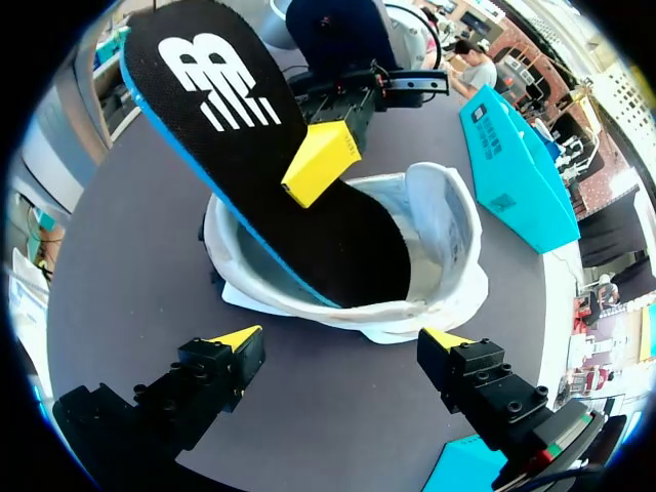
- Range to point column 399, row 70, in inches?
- The camera is 3.8 inches from point column 399, row 70.
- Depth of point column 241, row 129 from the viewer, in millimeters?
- Close to 64 millimeters.
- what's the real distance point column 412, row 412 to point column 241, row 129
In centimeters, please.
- About 29.5 centimeters apart.
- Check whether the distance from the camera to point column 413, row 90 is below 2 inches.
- No.
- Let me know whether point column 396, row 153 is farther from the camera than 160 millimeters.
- Yes.
